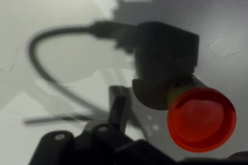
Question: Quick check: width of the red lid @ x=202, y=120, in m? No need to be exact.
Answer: 0.05

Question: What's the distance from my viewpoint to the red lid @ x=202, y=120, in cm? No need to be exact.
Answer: 18

